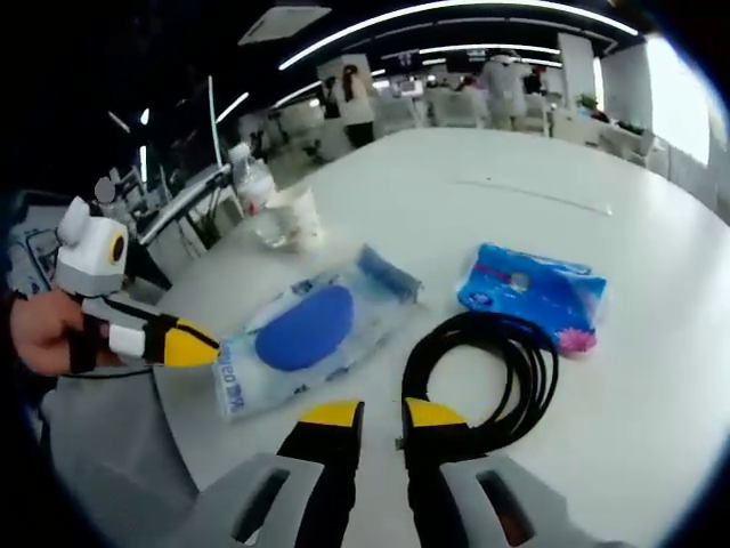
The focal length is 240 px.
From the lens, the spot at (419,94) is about 230.7cm away.
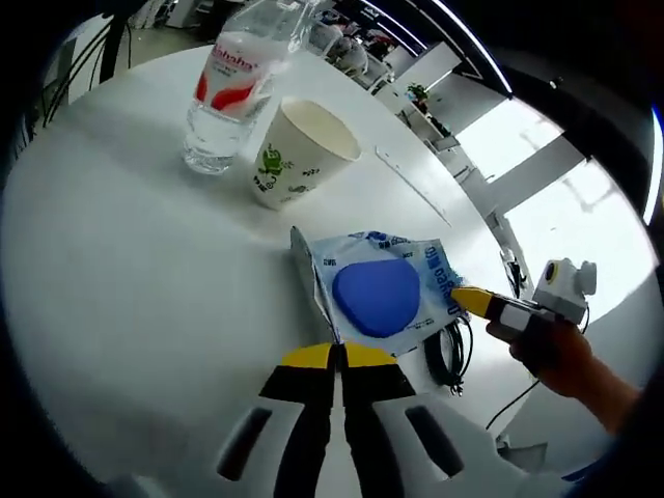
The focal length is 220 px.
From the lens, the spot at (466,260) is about 49.1cm away.
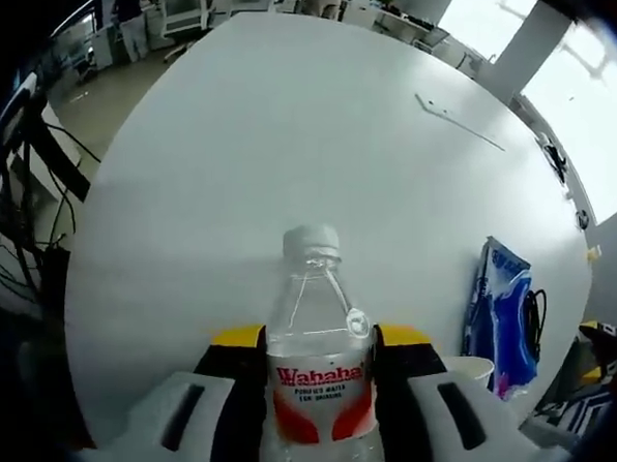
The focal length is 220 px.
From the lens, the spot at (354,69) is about 30.6cm away.
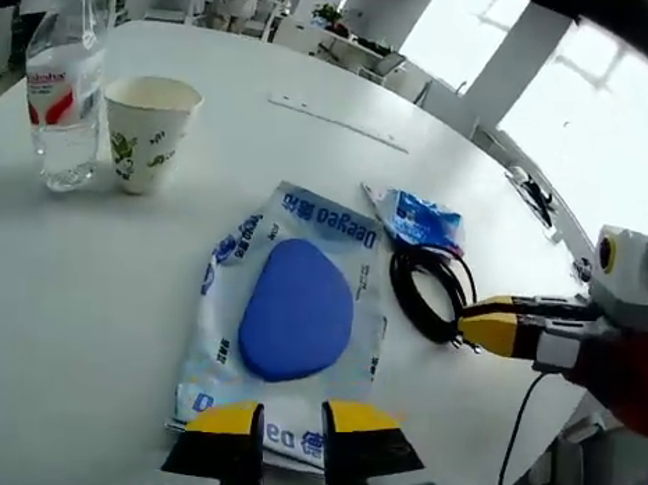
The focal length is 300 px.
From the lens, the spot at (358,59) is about 309.6cm away.
